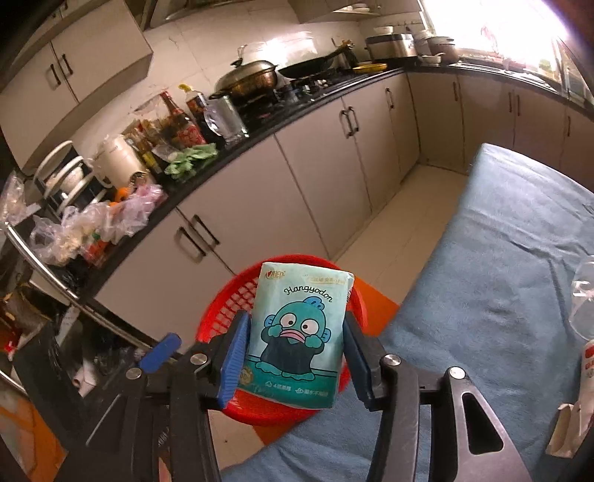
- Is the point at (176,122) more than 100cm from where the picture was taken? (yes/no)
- No
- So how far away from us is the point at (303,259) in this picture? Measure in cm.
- 28.1cm
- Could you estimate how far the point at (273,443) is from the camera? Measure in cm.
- 15.0cm
